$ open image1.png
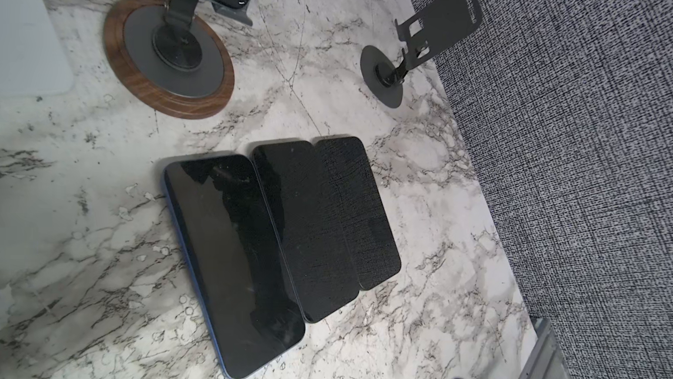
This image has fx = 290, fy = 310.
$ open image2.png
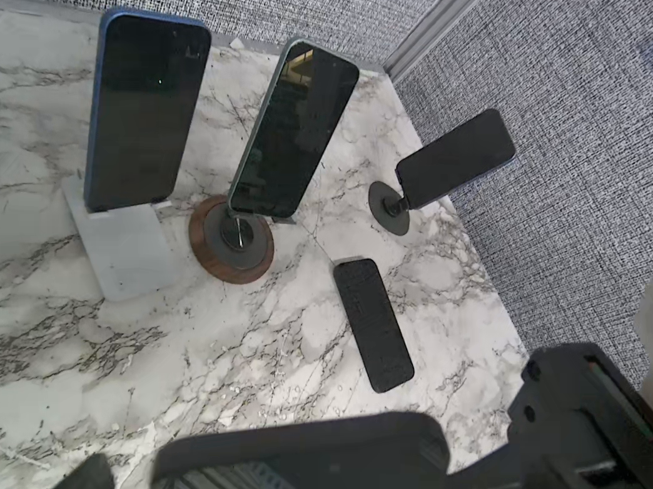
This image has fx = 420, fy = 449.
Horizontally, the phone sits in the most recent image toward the left.
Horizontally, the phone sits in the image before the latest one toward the left.
